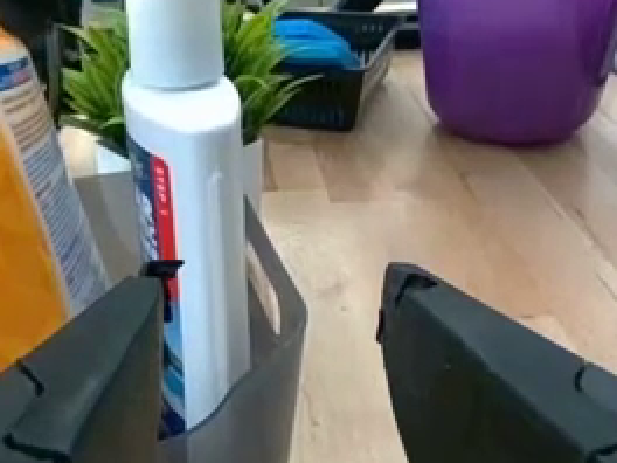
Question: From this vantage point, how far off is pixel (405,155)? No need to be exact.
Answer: Pixel (405,155) is at a depth of 53cm.

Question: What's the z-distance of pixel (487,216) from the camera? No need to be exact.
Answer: The distance from the camera to pixel (487,216) is 46cm.

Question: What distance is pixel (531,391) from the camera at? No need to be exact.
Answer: Pixel (531,391) sits 7cm from the camera.

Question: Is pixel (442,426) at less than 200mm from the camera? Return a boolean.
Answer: true

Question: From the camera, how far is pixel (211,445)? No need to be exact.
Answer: The distance between the lens and pixel (211,445) is 24cm.

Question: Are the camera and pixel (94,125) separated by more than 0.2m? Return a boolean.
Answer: true

